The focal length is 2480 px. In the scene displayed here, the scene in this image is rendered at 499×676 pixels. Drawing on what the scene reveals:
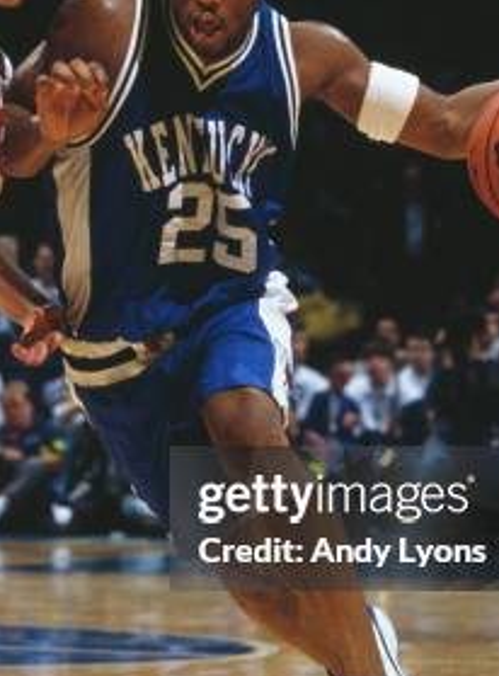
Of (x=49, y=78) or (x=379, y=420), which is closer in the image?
(x=49, y=78)

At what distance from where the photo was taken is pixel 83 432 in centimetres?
1622

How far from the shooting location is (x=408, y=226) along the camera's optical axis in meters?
21.9

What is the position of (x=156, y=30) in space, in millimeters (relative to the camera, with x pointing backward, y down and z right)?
(-5630, -701, -212)

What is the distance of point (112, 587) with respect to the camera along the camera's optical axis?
11.8 m

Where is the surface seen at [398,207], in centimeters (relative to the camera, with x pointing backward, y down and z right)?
(-2228, -118, 134)

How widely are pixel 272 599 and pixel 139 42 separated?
1288 millimetres

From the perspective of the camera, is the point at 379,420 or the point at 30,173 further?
the point at 379,420

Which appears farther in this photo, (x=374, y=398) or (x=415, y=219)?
(x=415, y=219)

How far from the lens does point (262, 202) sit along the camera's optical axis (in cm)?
569

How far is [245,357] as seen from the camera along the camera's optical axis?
5484 mm

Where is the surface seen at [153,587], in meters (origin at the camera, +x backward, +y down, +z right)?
(-11.81, 1.18, -0.45)

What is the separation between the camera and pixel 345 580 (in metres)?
5.36

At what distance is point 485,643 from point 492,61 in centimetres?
1455

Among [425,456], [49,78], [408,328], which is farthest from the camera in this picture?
[408,328]

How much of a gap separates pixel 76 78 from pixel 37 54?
0.45 metres

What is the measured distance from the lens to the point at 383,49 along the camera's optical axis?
898 inches

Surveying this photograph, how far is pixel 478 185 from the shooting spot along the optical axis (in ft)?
18.9

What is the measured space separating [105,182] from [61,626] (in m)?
4.40

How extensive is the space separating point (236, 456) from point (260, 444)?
6 centimetres

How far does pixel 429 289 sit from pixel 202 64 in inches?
644

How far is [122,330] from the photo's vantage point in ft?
18.5

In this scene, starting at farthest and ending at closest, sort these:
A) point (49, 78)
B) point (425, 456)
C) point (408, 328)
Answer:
point (408, 328)
point (425, 456)
point (49, 78)
